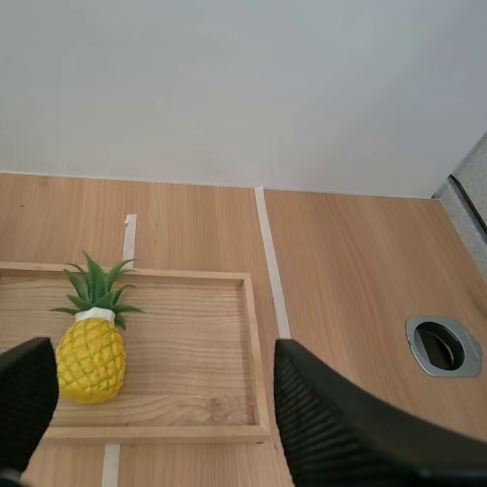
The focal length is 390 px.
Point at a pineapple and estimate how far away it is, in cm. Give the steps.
Pixel: (90, 354)
Edge pixels: (73, 400), (106, 274)
Apparent span = sqrt((106 - 73)**2 + (400 - 274)**2) = 130 px
Physical span ~ 10.5 cm
Depth = focal length * physical span / apparent span = 390 * 10.5 / 130 = 31.5 cm
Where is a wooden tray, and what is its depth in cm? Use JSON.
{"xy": [194, 388], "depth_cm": 35.0}
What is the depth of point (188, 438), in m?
0.316
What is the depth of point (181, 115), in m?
0.429
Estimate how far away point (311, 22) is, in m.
0.358
